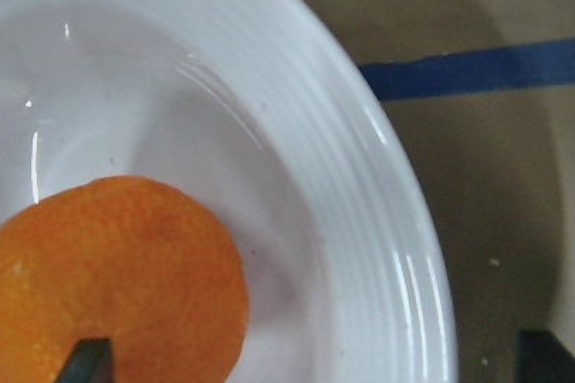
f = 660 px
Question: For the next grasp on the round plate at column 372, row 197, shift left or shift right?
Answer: right

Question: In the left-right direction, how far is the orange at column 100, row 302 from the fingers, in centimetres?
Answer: left 4.7 cm

